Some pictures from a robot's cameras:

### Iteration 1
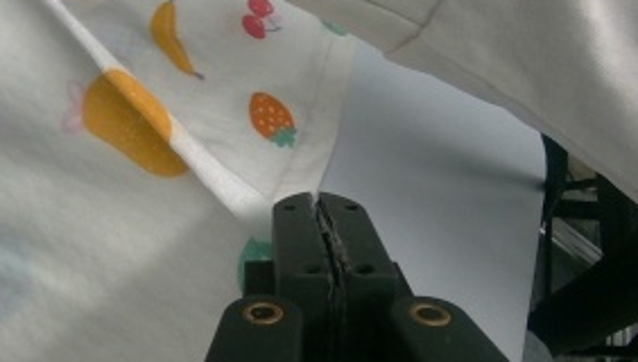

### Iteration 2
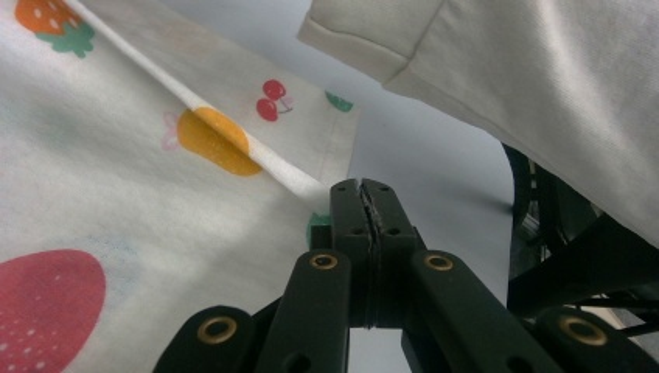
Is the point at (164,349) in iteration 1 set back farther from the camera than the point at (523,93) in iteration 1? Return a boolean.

false

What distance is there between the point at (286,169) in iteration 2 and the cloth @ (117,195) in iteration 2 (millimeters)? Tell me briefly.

77 mm or so.

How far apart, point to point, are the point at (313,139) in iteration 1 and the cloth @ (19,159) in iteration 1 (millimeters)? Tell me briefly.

They're about 123 mm apart.

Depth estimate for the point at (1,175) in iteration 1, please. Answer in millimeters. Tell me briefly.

That's 149 mm.

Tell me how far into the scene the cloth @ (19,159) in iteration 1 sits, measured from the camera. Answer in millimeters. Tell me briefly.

Depth: 154 mm.

